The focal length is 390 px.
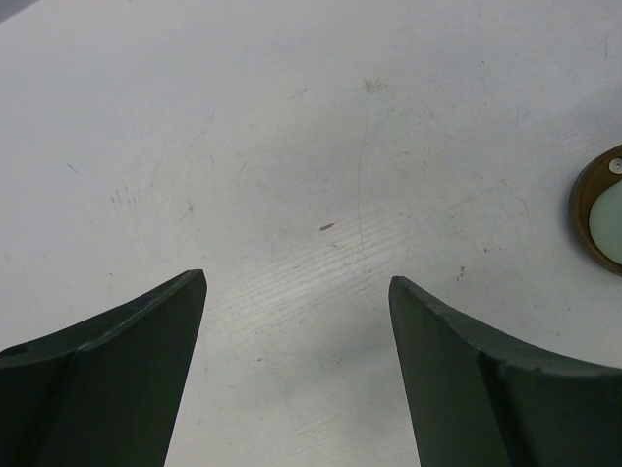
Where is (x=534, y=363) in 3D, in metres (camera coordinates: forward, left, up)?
(0.067, -0.039, -0.023)

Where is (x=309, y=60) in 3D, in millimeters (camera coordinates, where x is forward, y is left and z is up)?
(349, 2, 156)

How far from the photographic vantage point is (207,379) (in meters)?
0.324

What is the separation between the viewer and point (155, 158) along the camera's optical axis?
1.178 feet

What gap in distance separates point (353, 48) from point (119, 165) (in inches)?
9.52

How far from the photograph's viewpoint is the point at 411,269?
12.27 inches

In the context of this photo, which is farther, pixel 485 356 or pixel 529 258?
pixel 529 258

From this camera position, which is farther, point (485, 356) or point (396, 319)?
point (396, 319)

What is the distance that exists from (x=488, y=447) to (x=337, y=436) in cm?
26.4

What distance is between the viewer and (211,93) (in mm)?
359

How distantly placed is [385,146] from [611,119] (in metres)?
0.177

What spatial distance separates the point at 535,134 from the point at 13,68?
507mm

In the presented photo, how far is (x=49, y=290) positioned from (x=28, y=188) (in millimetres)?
105

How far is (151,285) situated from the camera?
0.343 meters

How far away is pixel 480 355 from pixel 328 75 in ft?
1.042

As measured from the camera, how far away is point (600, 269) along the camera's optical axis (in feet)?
0.952

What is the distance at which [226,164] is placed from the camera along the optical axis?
34.7 cm

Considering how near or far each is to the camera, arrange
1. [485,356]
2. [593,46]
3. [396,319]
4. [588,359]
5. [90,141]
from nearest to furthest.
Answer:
1. [485,356]
2. [396,319]
3. [588,359]
4. [593,46]
5. [90,141]

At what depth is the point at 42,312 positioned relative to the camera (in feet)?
1.166

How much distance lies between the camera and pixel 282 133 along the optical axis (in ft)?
1.127

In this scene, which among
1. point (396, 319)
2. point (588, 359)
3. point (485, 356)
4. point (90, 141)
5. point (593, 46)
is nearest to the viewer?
point (485, 356)

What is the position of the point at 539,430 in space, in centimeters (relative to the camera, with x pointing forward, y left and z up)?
(5.5, -3.3, -2.8)
